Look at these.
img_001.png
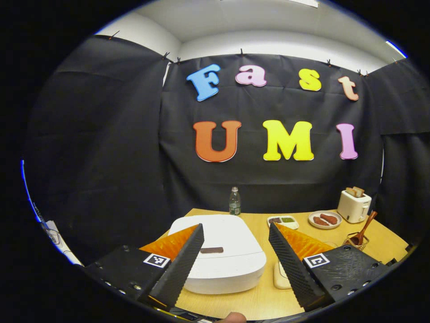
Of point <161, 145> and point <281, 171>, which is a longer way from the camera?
point <161, 145>
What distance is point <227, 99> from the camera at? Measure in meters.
0.851
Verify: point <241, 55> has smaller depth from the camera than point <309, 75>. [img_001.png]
no
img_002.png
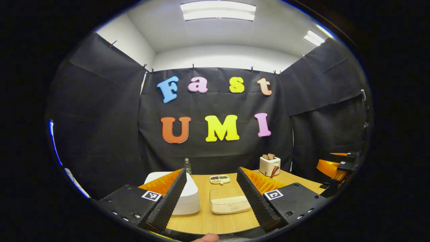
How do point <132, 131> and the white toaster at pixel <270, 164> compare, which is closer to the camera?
white toaster at pixel <270, 164>
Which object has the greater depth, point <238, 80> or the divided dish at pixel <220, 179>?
point <238, 80>
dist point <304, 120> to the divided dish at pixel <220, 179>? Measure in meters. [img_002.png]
1.087
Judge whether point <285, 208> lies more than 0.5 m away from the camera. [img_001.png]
yes
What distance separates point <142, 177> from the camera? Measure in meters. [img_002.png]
0.769
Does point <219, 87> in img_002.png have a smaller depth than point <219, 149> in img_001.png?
no
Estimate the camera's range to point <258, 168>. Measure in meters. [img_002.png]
0.950
